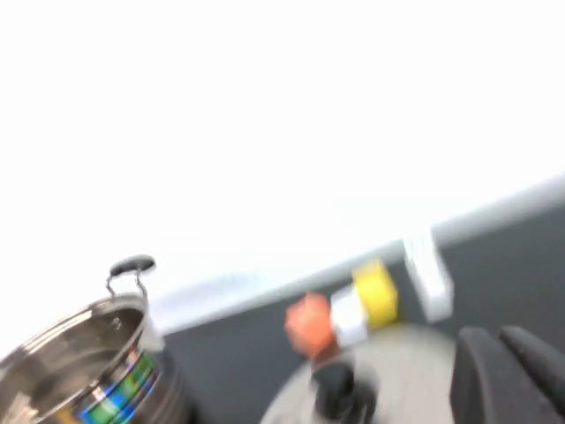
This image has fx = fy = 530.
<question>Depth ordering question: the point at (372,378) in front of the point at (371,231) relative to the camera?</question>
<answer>yes</answer>
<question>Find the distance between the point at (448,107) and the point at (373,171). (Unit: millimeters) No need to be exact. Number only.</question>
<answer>114</answer>
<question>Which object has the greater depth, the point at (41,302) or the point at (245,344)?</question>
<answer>point at (41,302)</answer>
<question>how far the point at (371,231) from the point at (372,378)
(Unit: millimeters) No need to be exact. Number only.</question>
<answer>292</answer>
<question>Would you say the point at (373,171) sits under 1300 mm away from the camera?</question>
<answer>yes</answer>
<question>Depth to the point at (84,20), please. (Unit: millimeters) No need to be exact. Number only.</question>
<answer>635</answer>
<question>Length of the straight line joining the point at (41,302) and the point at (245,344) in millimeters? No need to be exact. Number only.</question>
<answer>387</answer>
